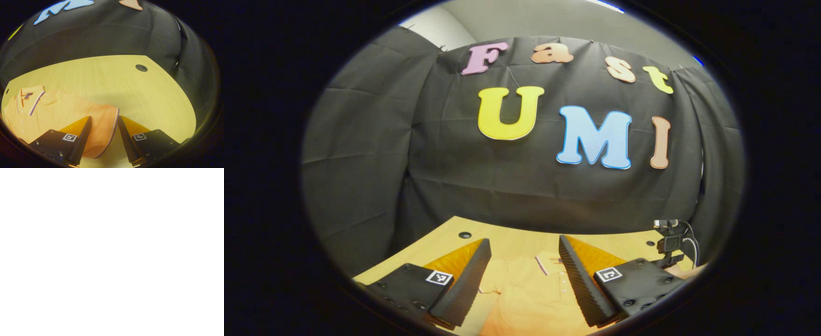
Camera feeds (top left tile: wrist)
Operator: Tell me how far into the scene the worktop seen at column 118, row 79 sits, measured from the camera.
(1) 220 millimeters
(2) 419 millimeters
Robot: (1) 220 millimeters
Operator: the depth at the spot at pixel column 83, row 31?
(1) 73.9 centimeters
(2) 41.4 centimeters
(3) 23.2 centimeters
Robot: (3) 23.2 centimeters
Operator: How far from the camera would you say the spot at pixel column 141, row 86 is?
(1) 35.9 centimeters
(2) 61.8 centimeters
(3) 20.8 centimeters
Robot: (3) 20.8 centimeters
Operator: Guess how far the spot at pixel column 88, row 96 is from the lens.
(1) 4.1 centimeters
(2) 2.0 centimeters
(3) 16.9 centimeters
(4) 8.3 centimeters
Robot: (3) 16.9 centimeters
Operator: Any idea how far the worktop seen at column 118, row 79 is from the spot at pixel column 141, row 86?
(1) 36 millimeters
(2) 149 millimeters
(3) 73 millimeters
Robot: (3) 73 millimeters
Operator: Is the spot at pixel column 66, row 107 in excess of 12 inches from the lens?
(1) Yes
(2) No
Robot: (2) No
